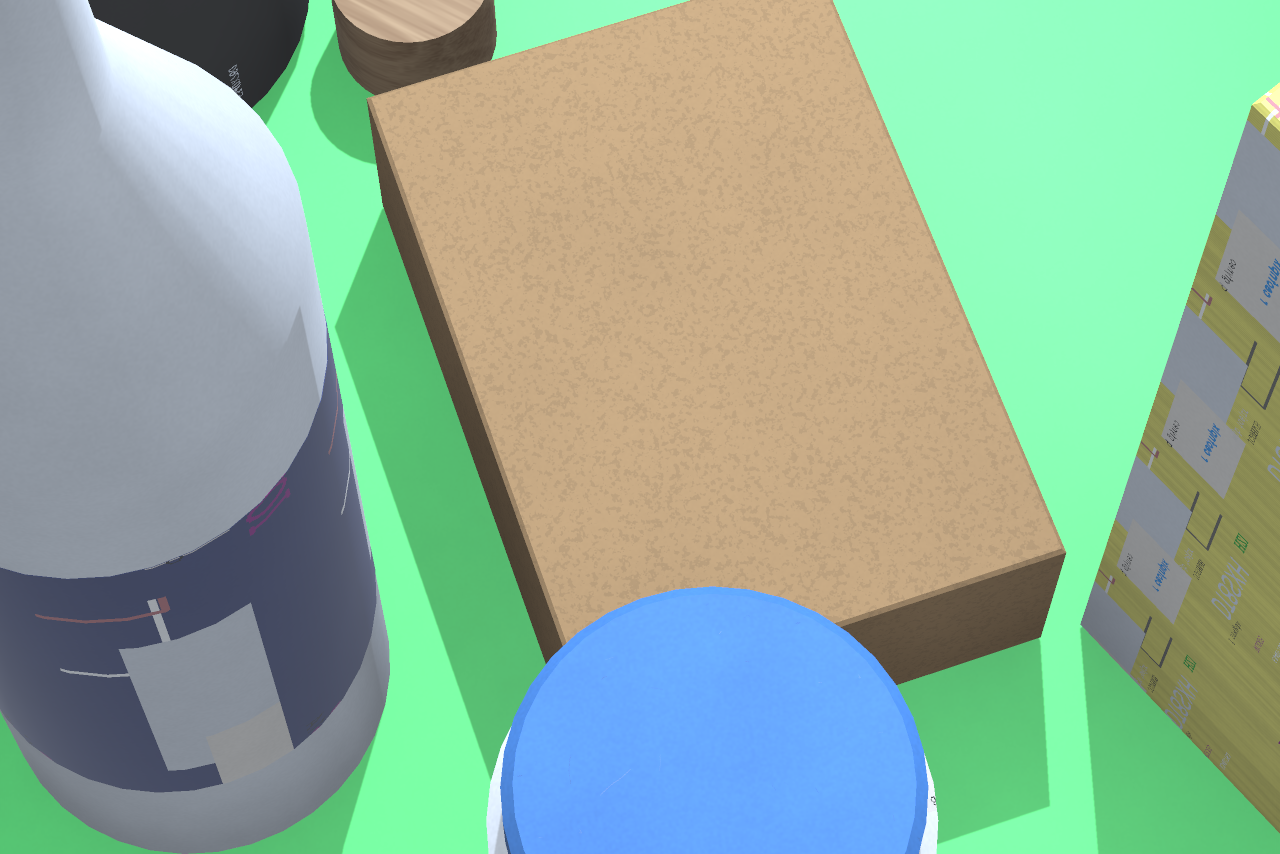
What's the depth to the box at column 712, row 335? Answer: 67.3cm
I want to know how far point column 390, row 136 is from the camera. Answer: 69.0cm
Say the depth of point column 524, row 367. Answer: 67.0cm
